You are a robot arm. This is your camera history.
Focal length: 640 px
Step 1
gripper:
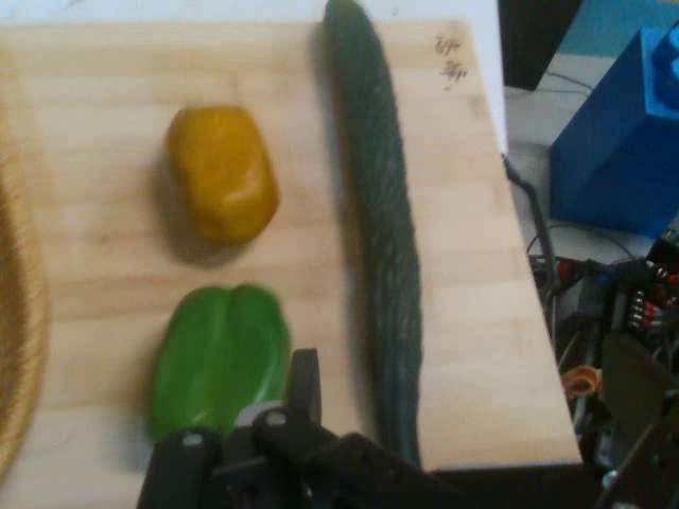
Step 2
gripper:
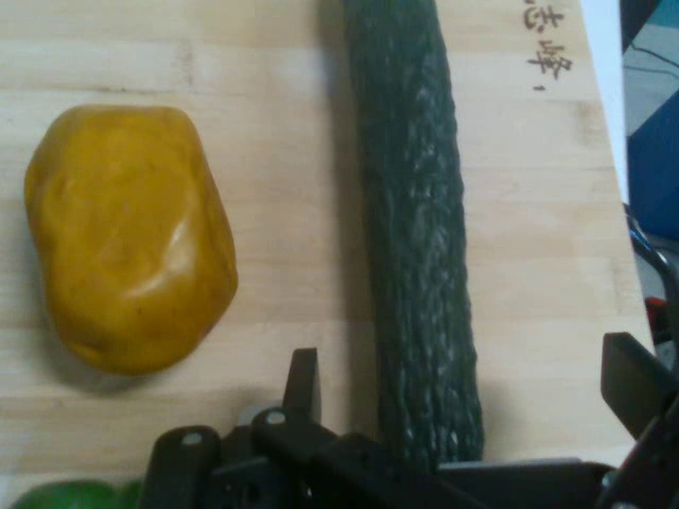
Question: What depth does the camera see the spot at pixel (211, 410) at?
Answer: Roughly 22.1cm from the viewpoint.

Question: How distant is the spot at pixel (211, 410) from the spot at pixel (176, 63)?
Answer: About 14.4cm.

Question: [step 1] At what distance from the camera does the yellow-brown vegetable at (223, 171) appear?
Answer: 35.5cm from the camera.

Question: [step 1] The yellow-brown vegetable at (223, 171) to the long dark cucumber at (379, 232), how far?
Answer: Just about 9.9cm.

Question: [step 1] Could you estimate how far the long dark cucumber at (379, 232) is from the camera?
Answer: It's 38.5cm away.

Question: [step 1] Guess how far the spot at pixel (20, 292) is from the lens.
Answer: Looks like 35.3cm.

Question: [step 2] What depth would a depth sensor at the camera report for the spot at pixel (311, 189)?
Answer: The depth is 25.6cm.

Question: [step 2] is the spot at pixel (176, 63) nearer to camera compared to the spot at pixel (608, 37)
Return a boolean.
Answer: true

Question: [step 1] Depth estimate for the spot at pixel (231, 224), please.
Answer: It's about 35.9cm away.

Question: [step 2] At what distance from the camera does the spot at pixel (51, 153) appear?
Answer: Roughly 19.8cm.

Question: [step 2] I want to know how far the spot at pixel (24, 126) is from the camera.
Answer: The depth is 25.3cm.

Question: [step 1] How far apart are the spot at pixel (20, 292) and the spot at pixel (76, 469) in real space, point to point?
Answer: It's about 10.0cm.

